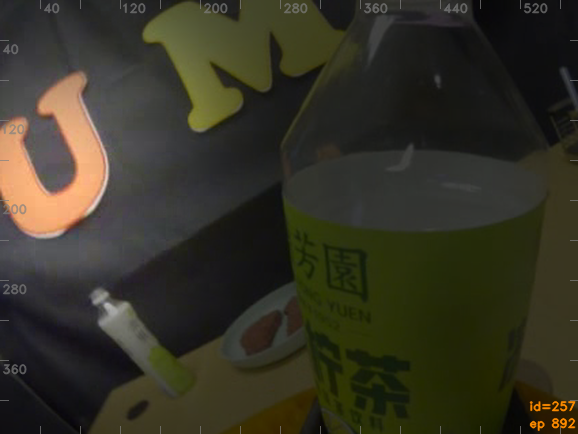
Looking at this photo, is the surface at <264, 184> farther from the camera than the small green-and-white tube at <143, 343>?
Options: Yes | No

Yes

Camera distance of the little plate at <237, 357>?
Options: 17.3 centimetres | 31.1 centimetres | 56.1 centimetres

56.1 centimetres

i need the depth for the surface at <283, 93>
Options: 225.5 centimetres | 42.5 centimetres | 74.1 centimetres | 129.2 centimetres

74.1 centimetres

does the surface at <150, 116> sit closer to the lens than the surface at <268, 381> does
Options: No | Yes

No

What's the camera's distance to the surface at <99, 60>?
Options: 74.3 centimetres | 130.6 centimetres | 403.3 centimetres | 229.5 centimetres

74.3 centimetres

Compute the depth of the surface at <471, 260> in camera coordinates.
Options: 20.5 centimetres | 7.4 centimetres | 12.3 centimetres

7.4 centimetres

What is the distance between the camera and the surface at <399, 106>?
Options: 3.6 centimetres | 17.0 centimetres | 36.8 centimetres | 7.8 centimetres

7.8 centimetres

